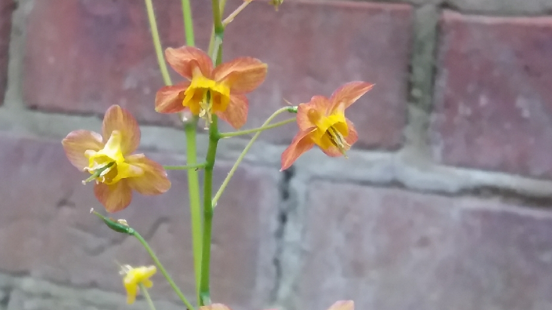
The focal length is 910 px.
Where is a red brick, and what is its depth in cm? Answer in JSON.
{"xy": [291, 42], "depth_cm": 45.5}
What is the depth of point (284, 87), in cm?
45.6
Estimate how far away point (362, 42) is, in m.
0.45
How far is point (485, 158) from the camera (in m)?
0.43
